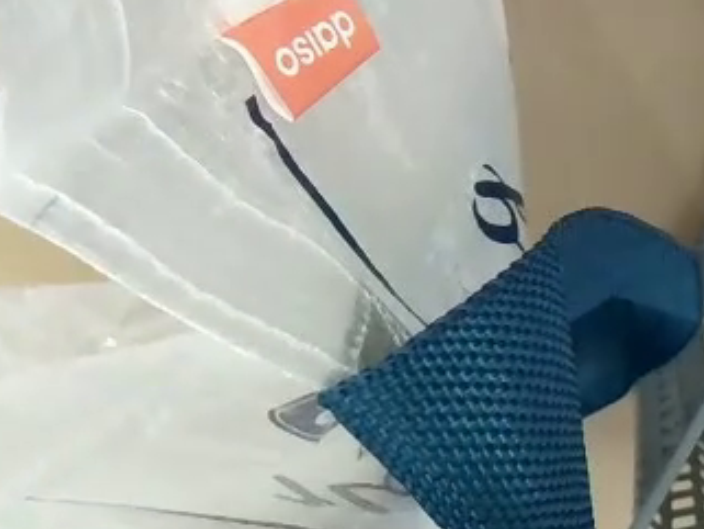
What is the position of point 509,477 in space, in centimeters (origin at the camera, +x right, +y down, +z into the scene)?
(2.0, 2.7, 9.7)

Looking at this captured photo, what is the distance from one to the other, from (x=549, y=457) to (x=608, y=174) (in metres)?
0.257

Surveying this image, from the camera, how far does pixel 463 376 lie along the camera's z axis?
0.326ft

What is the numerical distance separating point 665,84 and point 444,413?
0.873 feet

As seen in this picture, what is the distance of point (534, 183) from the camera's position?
13.61 inches

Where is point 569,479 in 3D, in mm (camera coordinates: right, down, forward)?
(29, 29, 101)

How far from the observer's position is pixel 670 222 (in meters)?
0.333

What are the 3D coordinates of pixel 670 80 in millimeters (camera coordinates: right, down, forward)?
(133, -80, 314)

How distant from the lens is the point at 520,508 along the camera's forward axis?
97 millimetres

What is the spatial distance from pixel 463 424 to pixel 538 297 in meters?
0.021

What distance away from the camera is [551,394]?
0.103m

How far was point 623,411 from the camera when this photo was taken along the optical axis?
0.360 m

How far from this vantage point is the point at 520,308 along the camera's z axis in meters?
0.104

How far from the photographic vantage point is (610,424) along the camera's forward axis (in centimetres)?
36.4

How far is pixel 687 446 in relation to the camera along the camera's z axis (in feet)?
0.775
